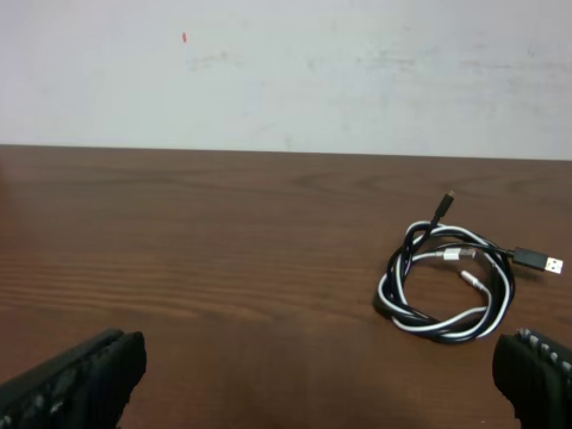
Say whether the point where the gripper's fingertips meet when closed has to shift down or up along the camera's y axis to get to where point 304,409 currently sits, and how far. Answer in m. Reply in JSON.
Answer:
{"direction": "down", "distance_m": 0.096}

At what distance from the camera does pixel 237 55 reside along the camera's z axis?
0.55 meters

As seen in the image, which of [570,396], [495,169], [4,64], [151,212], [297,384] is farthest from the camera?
[4,64]

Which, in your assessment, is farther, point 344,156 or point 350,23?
point 344,156

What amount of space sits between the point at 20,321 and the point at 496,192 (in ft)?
1.76

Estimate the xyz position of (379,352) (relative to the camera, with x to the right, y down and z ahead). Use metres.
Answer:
(0.072, 0.105, 0.291)

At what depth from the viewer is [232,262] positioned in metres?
0.39

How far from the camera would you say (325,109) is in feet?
1.90

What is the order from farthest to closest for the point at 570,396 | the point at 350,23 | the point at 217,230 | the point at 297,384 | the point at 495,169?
the point at 495,169 > the point at 350,23 > the point at 217,230 > the point at 297,384 > the point at 570,396

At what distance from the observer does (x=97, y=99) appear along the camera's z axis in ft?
2.00

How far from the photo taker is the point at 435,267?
14.58 inches

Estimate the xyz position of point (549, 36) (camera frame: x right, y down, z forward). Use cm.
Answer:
(36.0, -24.4, 49.3)

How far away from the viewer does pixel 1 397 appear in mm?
66

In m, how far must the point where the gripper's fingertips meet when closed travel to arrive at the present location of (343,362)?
0.21

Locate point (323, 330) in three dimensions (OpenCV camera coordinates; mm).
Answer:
(31, 94, 312)

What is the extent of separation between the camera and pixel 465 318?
0.29 meters

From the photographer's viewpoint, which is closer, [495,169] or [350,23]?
[350,23]

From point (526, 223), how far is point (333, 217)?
0.747 ft

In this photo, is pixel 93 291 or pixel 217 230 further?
pixel 217 230

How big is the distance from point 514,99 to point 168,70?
50.7 centimetres

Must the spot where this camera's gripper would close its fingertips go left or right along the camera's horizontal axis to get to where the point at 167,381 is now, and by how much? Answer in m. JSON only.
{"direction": "left", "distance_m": 0.091}

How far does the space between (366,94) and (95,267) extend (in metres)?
0.41

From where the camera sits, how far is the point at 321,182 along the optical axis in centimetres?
53.1

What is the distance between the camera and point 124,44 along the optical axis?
0.56m

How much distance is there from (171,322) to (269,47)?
0.39m

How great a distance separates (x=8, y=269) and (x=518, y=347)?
1.454 ft

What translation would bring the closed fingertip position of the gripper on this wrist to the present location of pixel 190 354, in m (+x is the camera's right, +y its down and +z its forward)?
(-0.080, 0.072, 0.204)
